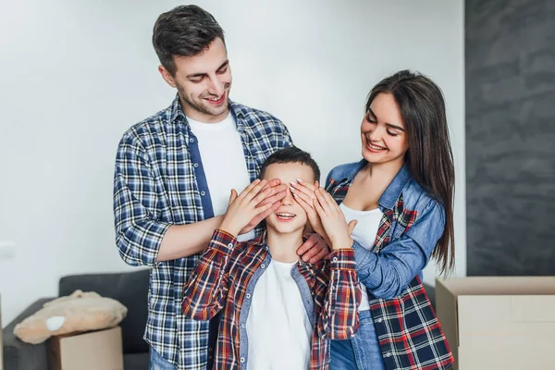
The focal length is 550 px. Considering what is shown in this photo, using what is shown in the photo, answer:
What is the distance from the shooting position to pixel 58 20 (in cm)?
298

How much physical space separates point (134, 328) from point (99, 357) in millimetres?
361

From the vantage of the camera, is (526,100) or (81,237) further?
(81,237)

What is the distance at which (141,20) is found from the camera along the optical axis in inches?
119

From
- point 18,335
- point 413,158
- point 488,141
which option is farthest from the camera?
point 488,141

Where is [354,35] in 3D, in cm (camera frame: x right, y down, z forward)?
(44, -86, 317)

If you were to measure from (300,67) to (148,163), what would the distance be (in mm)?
1831

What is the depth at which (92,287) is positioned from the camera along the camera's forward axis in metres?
3.00

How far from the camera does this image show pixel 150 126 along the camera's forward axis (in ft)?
5.00

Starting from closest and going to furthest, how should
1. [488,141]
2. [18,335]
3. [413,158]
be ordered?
[413,158], [18,335], [488,141]

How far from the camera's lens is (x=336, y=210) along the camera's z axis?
1363 mm

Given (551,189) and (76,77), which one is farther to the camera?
(76,77)

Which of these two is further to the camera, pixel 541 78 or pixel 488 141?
pixel 488 141

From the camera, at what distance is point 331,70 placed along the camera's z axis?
317cm

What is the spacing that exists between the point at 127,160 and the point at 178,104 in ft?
0.76

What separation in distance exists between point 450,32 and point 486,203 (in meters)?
1.02

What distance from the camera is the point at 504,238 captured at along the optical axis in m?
2.86

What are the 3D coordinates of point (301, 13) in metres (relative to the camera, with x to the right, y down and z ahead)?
(0.13, -0.97, 3.12)

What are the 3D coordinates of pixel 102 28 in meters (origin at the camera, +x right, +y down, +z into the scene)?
(-0.96, -0.86, 3.01)

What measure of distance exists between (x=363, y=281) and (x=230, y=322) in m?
0.35

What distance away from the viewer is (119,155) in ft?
4.81

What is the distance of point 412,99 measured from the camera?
1497 millimetres

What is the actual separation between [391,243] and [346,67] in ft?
6.21
